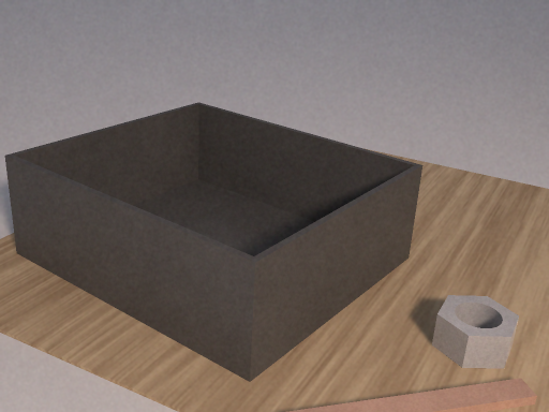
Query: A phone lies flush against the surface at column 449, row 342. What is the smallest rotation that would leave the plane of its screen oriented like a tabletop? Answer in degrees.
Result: 90 degrees
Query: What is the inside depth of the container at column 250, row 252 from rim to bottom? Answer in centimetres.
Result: 4.2 cm
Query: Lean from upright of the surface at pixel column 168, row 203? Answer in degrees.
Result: 90 degrees
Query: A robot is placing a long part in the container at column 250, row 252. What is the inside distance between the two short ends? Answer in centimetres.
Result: 12.4 cm
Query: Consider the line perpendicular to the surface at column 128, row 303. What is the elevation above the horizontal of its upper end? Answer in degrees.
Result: 0 degrees
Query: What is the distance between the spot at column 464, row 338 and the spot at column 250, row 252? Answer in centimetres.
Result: 10.3 cm
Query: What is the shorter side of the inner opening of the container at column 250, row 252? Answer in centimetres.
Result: 10.8 cm
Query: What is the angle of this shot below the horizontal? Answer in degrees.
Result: 24 degrees
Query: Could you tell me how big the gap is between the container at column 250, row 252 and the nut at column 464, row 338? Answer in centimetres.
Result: 3.5 cm
